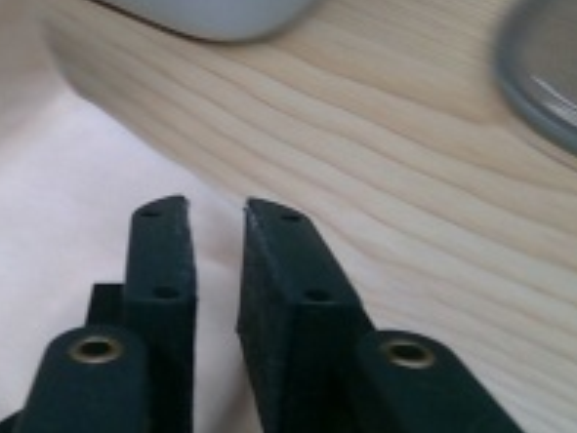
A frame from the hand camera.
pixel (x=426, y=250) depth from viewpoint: 6.2 inches
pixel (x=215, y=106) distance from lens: 7.1 inches
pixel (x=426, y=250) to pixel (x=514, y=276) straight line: 0.8 inches
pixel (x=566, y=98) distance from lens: 7.3 inches
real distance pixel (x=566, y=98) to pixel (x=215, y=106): 3.7 inches
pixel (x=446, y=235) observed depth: 6.3 inches
